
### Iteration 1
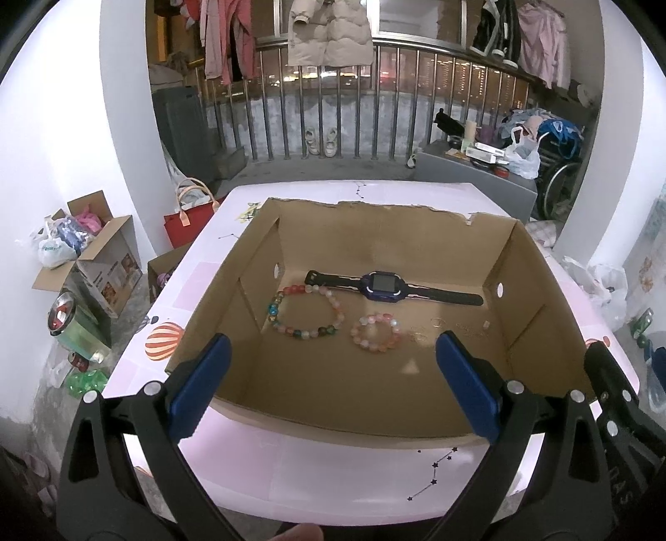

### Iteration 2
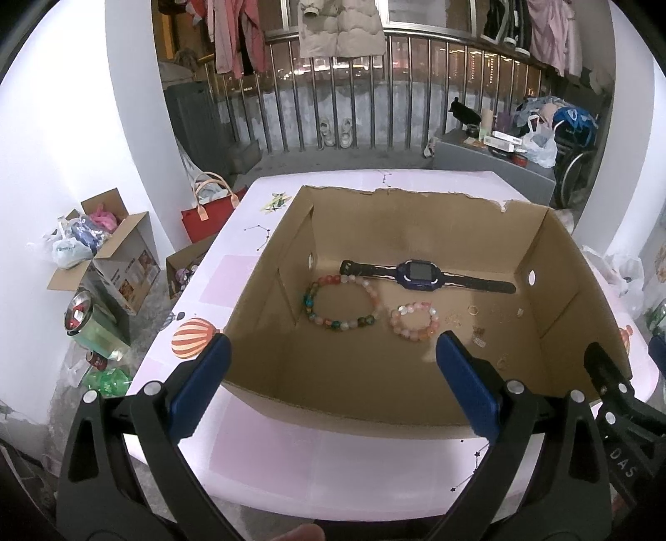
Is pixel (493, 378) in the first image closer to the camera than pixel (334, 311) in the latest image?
yes

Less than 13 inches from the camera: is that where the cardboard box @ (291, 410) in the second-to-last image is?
yes

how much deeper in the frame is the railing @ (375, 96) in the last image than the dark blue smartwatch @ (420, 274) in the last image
52.2 inches

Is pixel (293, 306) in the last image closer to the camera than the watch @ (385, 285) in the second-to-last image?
yes

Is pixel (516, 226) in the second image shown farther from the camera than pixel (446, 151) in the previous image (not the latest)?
no

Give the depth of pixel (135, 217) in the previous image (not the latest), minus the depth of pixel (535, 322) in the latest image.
20.9 inches

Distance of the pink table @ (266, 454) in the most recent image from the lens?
6.7 inches

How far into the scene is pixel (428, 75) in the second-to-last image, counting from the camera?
56.8 inches

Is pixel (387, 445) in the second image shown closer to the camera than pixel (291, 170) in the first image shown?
yes

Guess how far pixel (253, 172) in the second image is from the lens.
68.2 inches

